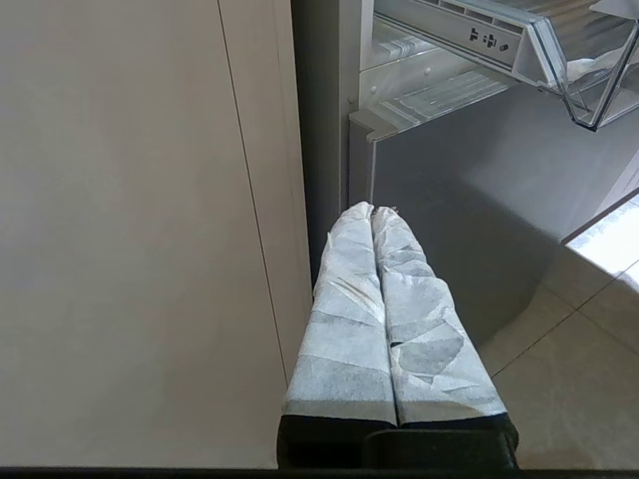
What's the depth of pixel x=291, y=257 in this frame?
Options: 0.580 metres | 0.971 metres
0.580 metres

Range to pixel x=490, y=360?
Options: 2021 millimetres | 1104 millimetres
1104 millimetres

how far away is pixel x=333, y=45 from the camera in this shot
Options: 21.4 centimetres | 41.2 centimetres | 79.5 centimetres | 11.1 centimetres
41.2 centimetres

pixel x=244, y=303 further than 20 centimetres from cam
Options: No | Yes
Yes

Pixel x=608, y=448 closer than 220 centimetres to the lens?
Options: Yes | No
Yes

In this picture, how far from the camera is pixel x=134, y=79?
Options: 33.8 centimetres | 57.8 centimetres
33.8 centimetres

